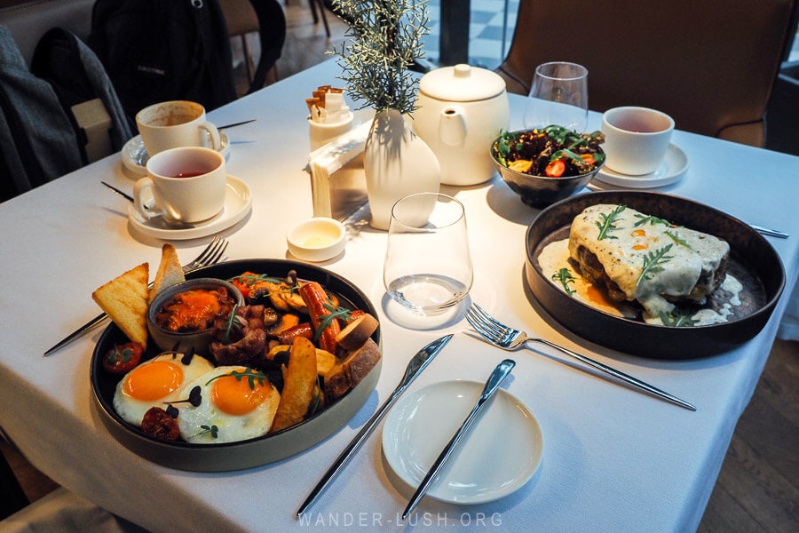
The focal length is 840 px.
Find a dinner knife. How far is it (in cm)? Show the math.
Position in the image: (376, 417)
Opposite edges: (296, 514), (451, 333)
Apparent span = √((451 - 296)² + (514 - 333)²) = 238 px
Real span ≈ 20.2 cm
Distance from the camera = focal length × real span / apparent span = 840 × 20.2 / 238 = 71.3 cm
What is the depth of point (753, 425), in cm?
125.4
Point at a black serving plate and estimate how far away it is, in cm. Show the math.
Position in the image: (249, 446)
Opposite edges: (119, 441), (377, 331)
Apparent span = √((377 - 119)² + (441 - 331)²) = 280 px
Real span ≈ 22.3 cm
Distance from the camera = focal length × real span / apparent span = 840 × 22.3 / 280 = 66.9 cm
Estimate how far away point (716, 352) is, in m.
0.741
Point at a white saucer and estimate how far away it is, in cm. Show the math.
Position in the image: (478, 450)
Opposite edges: (383, 429), (541, 456)
Apparent span = √((541 - 383)² + (456 - 429)²) = 160 px
Real span ≈ 12.8 cm
Distance from the camera = focal length × real span / apparent span = 840 × 12.8 / 160 = 67.2 cm
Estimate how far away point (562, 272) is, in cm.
82.7
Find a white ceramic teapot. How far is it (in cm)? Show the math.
Position in the image: (462, 120)
Opposite edges: (459, 65), (464, 185)
Apparent span = √((464 - 459)² + (185 - 65)²) = 120 px
Real span ≈ 13.9 cm
Distance from the camera = focal length × real span / apparent span = 840 × 13.9 / 120 = 97.3 cm
